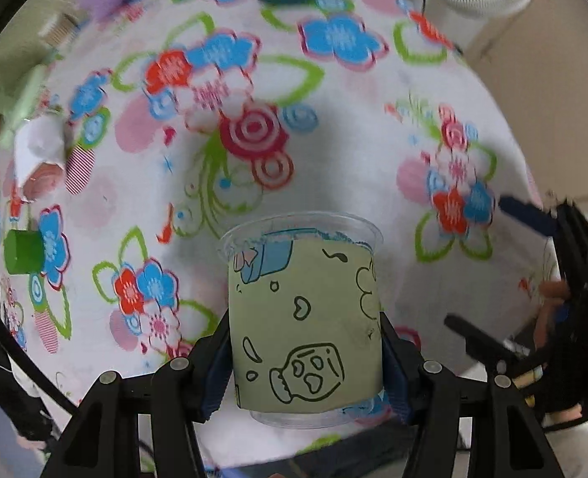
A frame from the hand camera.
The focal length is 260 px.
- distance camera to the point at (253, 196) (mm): 182
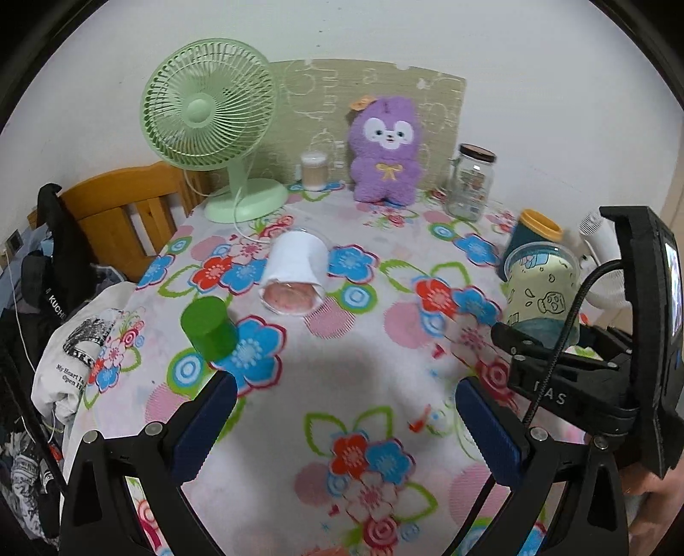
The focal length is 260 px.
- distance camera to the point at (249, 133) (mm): 315
